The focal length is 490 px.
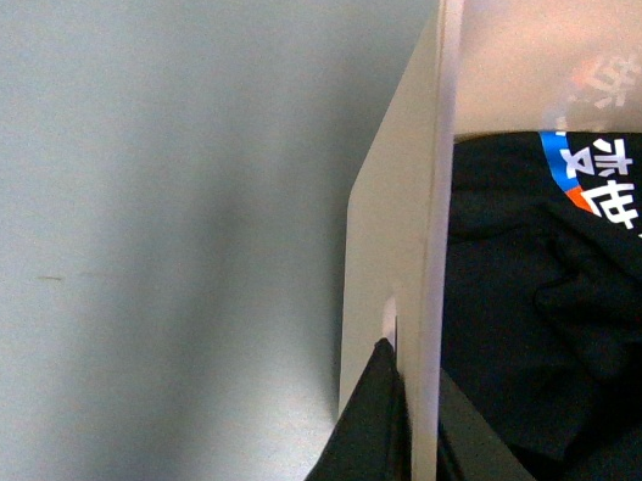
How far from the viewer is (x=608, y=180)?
254mm

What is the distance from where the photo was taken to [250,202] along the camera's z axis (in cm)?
31.4

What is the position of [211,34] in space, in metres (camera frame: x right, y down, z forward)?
(-0.071, -0.135, 0.329)

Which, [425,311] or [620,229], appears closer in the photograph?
[425,311]

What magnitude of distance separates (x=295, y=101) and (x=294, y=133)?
0.071ft

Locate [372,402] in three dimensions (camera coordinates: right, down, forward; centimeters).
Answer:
(0.8, 2.6, 7.5)

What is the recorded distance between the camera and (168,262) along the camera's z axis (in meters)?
0.306

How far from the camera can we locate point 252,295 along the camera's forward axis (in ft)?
1.000

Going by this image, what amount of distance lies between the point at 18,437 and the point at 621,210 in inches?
14.31

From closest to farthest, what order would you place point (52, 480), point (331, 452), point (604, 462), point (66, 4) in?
point (331, 452) → point (604, 462) → point (52, 480) → point (66, 4)

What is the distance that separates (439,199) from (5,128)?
0.328 m

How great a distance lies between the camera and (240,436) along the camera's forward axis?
0.957 ft

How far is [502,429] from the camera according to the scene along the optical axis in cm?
23.6

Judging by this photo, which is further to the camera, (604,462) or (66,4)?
(66,4)

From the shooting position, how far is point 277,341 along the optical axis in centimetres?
30.1

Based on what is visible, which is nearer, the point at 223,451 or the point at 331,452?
the point at 331,452

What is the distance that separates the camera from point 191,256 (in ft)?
1.007

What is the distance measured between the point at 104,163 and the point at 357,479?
298 mm

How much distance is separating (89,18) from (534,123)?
0.281 metres

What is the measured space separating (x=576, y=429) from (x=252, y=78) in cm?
28.1

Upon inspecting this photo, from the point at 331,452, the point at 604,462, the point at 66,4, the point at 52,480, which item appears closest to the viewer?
the point at 331,452

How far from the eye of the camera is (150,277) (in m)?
0.304

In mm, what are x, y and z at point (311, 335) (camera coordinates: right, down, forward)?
(-6, 59, 302)
